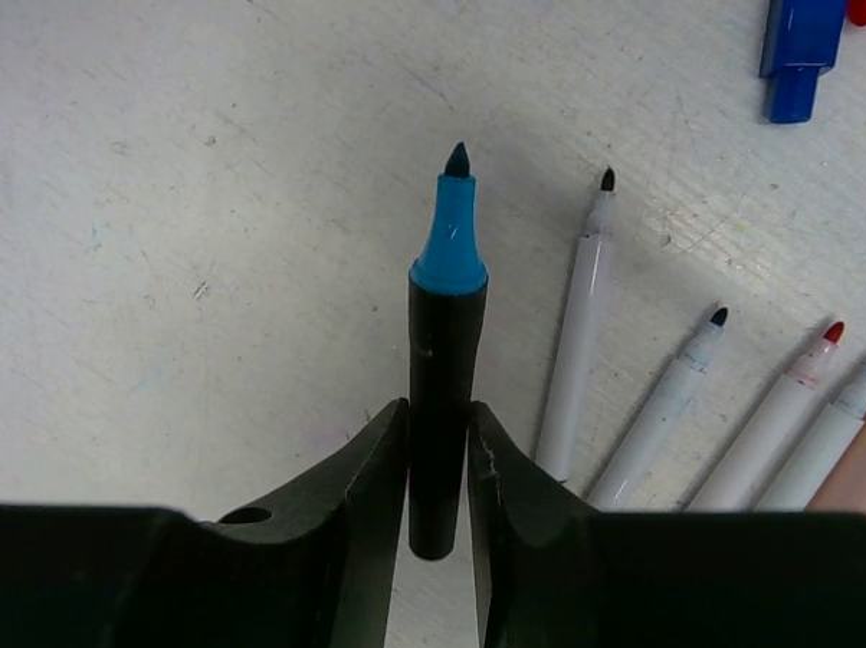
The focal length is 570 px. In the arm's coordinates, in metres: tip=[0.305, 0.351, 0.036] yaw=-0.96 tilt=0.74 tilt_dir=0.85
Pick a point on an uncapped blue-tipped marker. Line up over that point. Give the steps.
Uncapped blue-tipped marker: pixel (445, 338)
Spot straight below the gripper: (436, 415)
Error right in the picture: about 0.011 m
Error up in the picture: about 0.026 m
Picture right, in the arm's axes = (cos(yaw), sin(yaw)) = (cos(-0.96), sin(-0.96)) = (0.574, -0.819)
Picture up, in the arm's axes = (-sin(yaw), cos(yaw)) = (0.819, 0.574)
Move = error right * picture right + error up * picture up = 0.011 * (0.574, -0.819) + 0.026 * (0.819, 0.574) = (0.028, 0.006) m
Target = tip + move = (0.305, 0.351) + (0.028, 0.006) = (0.333, 0.357) m
Length of the move = sqrt(0.028^2 + 0.006^2) = 0.029 m
Lined up to begin with (within 0.02 m)? 0.029 >= 0.02, so no
